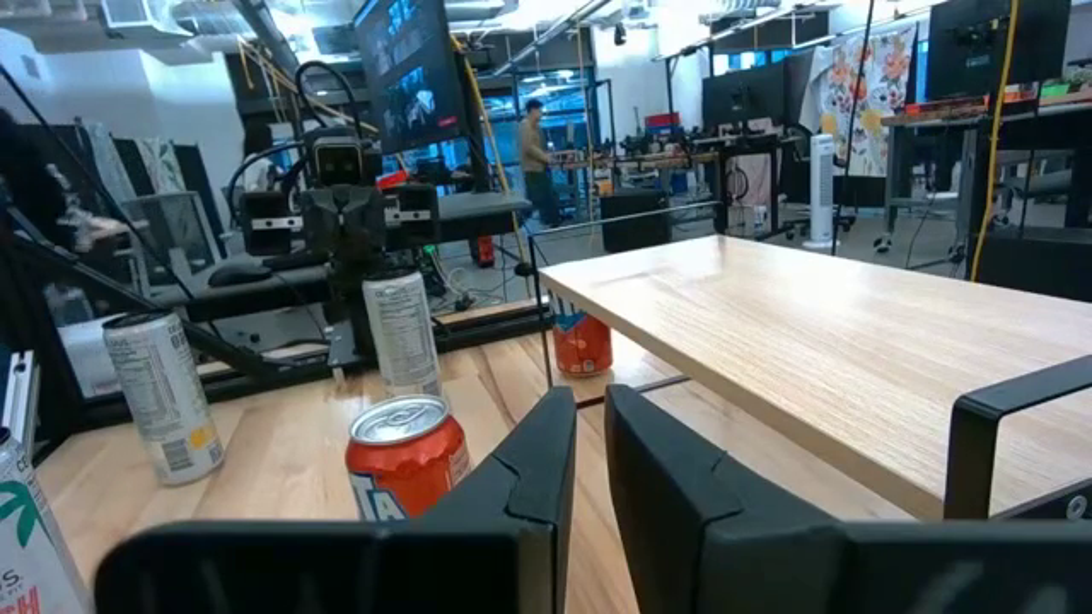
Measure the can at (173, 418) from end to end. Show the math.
True size ≈ 15.9 cm
Opposite edges: (136, 314), (195, 480)
Size in the image = sqrt((195 - 136)^2 + (480 - 314)^2) = 176 px
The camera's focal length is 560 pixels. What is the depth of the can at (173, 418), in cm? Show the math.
Distance = focal length * true size / size in the image = 560 * 15.9 / 176 = 50.6 cm
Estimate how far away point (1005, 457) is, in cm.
16.9
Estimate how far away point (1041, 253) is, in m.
1.87
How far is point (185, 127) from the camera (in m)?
4.54
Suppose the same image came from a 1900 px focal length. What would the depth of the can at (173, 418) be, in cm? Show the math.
Distance = focal length * true size / size in the image = 1900 * 15.9 / 176 = 171.6 cm
